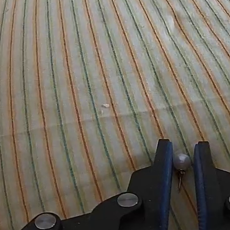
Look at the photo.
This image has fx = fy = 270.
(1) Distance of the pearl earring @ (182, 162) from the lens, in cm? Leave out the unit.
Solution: 11.8
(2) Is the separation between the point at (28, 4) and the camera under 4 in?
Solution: no
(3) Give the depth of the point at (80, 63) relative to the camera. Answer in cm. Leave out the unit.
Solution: 15.4
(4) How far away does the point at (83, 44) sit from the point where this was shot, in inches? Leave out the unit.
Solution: 6.3
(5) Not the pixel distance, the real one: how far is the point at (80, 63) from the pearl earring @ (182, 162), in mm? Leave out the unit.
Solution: 81
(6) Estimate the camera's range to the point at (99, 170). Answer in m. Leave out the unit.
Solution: 0.124
